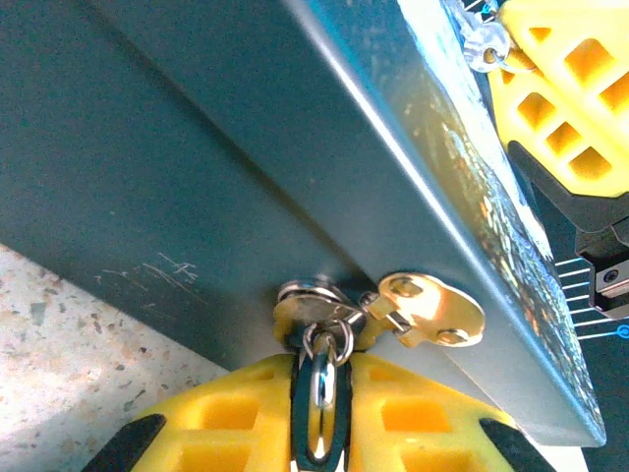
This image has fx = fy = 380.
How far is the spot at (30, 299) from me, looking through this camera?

approximately 7.2 cm

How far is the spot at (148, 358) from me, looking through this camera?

approximately 8.6 cm

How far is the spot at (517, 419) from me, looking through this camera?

approximately 10.2 cm

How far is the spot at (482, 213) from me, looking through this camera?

approximately 6.9 cm

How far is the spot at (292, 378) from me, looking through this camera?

approximately 7.8 cm

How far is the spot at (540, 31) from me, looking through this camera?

approximately 10.8 cm

